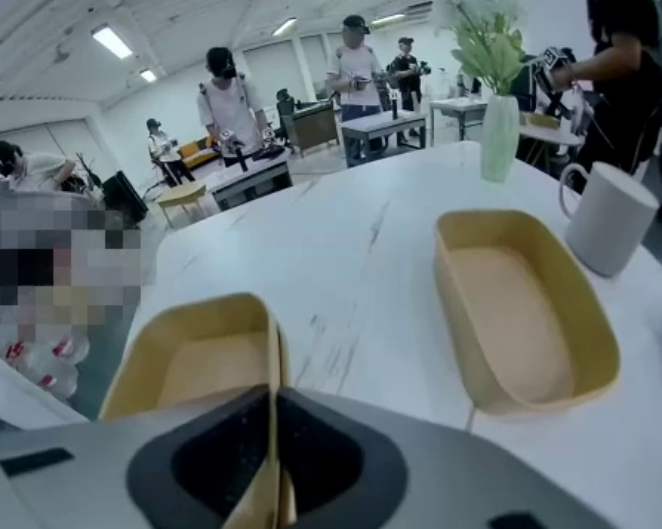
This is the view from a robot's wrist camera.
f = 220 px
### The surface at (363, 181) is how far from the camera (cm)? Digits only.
36.9

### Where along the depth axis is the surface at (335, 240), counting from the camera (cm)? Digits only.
26.6

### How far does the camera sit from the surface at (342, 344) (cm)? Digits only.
17.1

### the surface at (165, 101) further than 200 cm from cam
Yes

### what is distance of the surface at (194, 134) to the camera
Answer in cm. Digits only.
386.9

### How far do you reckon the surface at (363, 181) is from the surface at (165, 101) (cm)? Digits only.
545.8

